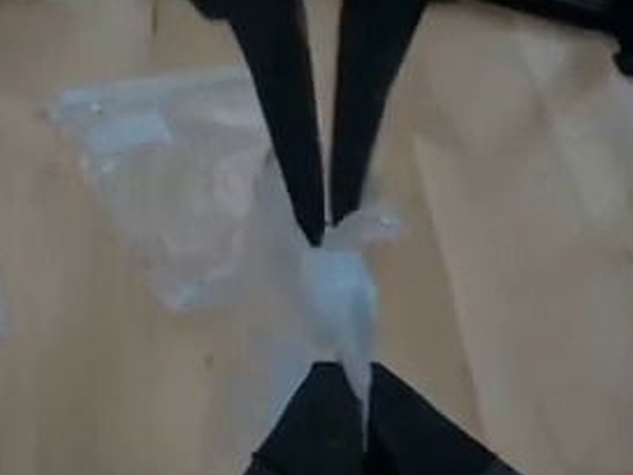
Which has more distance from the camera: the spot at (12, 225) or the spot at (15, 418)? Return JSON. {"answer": "spot at (12, 225)"}
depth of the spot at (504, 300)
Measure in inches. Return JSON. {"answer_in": 18}
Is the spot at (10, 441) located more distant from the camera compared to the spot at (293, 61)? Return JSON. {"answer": true}
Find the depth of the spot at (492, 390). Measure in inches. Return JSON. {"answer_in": 16}
